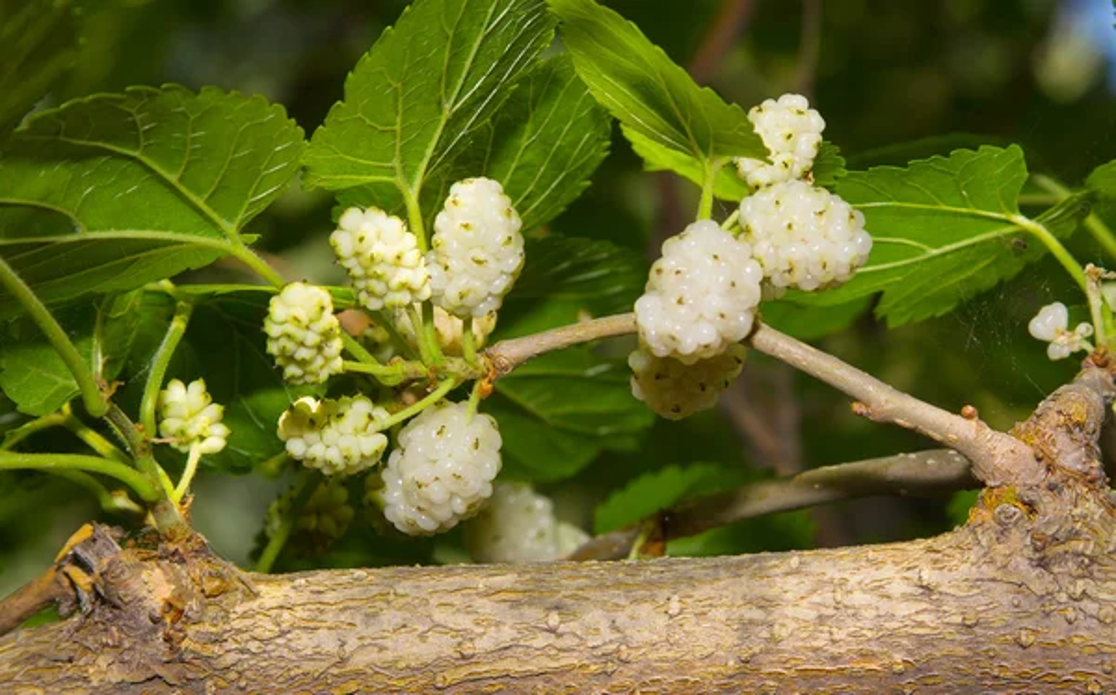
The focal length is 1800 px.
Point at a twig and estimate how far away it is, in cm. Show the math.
Location: (832, 370)
Opposite edges: (491, 348), (1044, 465)
Size in pixels = sqrt((1044 - 491)^2 + (465 - 348)^2) = 565 px
True size: about 7.5 cm
Distance = focal length * true size / size in pixels = 1800 * 7.5 / 565 = 23.9 cm
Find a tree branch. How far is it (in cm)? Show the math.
Location: (793, 498)
Opposite edges: (570, 558), (968, 461)
Size in pixels = sqrt((968 - 570)^2 + (558 - 461)^2) = 410 px
True size: about 6.2 cm
Distance = focal length * true size / size in pixels = 1800 * 6.2 / 410 = 27.2 cm
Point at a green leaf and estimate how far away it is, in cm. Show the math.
Location: (943, 231)
Opposite edges: (787, 294), (1081, 201)
Size in pixels = sqrt((1081 - 787)^2 + (294 - 201)^2) = 308 px
True size: about 4.6 cm
Distance = focal length * true size / size in pixels = 1800 * 4.6 / 308 = 26.9 cm
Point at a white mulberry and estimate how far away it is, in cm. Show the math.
Location: (700, 294)
Opposite edges: (666, 355), (731, 235)
Size in pixels = sqrt((731 - 666)^2 + (355 - 235)^2) = 136 px
True size: about 1.7 cm
Distance = focal length * true size / size in pixels = 1800 * 1.7 / 136 = 22.5 cm
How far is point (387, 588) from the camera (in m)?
0.234
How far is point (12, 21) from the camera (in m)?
0.207
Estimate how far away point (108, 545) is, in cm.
23.1
